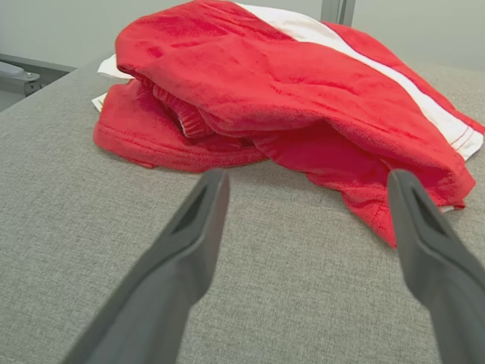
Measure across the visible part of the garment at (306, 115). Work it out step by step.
Physical size ≈ 23.4 cm
Endpoints: (116, 54), (465, 166)
Size in pixels = √((465 − 116)² + (166 − 54)²) = 367 px
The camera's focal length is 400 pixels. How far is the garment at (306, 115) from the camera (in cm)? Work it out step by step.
Depth = focal length × physical size / size in pixels = 400 × 23.4 / 367 = 25.5 cm
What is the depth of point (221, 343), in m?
0.199
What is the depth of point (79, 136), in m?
0.303
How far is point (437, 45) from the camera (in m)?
0.754
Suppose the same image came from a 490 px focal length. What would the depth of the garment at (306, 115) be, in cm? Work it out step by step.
Depth = focal length × physical size / size in pixels = 490 × 23.4 / 367 = 31.2 cm
